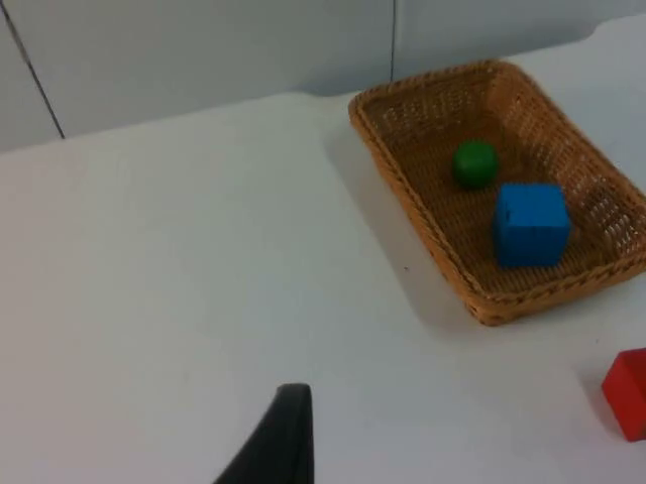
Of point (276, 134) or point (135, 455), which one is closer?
point (135, 455)

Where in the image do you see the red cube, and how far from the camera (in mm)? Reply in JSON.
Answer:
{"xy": [630, 392], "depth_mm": 431}

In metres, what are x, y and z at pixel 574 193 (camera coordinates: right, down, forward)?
(0.228, -0.055, 0.574)

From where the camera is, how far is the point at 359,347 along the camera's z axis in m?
0.509

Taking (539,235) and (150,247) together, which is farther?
(150,247)

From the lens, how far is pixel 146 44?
26.08 inches

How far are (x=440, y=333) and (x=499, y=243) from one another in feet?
0.302

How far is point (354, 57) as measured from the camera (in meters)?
0.749

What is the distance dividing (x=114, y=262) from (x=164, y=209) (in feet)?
0.254

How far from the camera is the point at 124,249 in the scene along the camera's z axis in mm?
595

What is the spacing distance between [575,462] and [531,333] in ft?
0.355

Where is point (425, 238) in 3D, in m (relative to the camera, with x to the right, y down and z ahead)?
(0.085, -0.013, 0.536)

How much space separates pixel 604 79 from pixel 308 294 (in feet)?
1.509

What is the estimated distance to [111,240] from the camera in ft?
1.979

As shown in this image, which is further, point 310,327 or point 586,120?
point 586,120

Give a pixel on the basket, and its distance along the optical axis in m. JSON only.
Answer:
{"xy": [404, 186], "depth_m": 0.538}

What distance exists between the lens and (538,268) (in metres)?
0.532

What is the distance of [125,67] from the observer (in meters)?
0.673

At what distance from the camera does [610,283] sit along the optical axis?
475 millimetres
